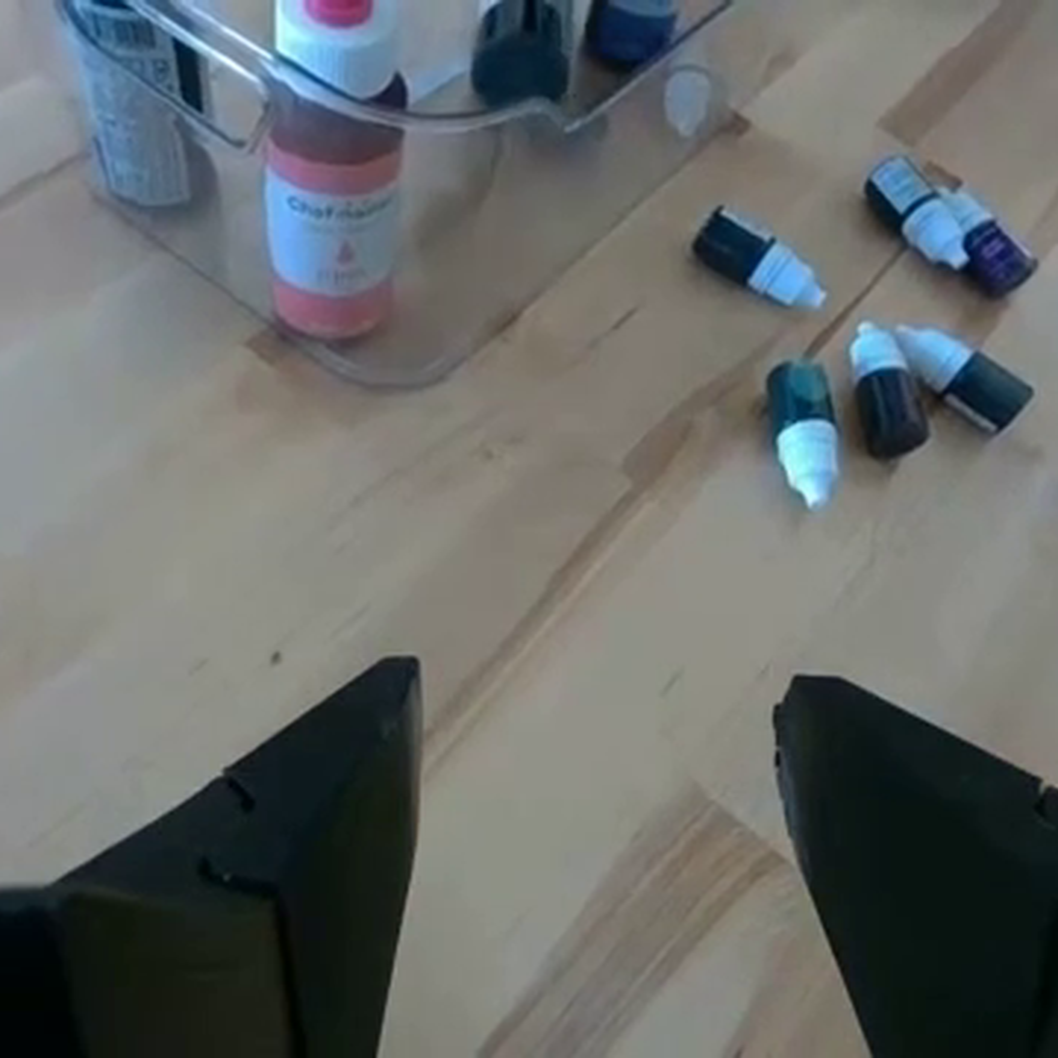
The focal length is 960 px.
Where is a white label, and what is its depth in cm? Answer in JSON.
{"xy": [327, 230], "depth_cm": 24.6}
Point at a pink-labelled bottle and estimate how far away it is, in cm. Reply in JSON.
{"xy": [333, 157], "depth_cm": 22.6}
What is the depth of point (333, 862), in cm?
6.8
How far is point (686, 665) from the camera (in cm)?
26.0
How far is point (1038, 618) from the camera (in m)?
0.289
